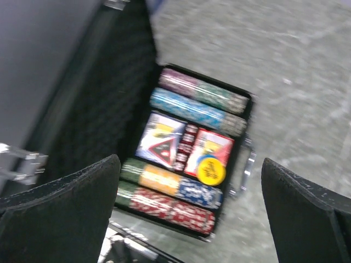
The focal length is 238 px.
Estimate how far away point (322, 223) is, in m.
0.07
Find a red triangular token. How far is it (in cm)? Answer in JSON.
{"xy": [161, 144], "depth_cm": 44.3}
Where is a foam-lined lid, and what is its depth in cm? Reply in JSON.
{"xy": [92, 98], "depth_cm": 27.6}
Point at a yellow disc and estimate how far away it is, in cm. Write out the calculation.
Pixel: (210, 172)
Edges: (198, 164), (224, 178)
Size in the image = √((224 − 198)² + (178 − 164)²) = 30 px
Physical size ≈ 5.4 cm
Distance = focal length × physical size / size in the image = 238 × 5.4 / 30 = 42.8 cm
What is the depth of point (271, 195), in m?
0.12
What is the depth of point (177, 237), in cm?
44.5
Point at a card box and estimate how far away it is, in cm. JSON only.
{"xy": [213, 147], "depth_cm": 45.3}
